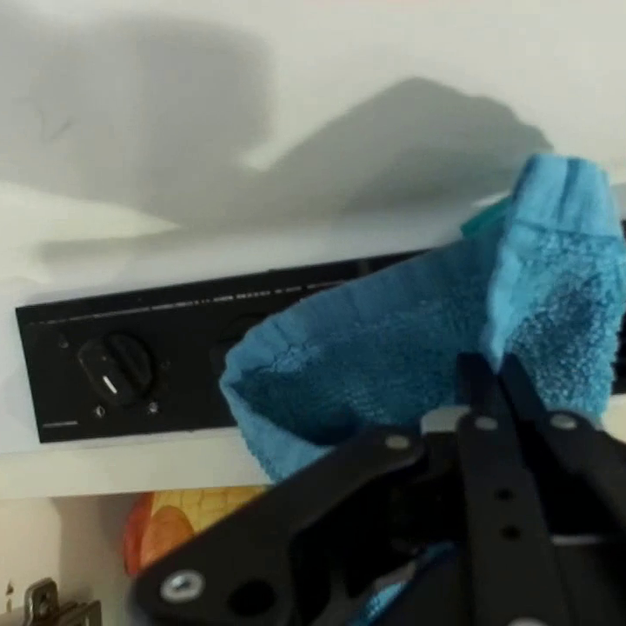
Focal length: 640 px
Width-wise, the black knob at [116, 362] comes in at 21 millimeters.
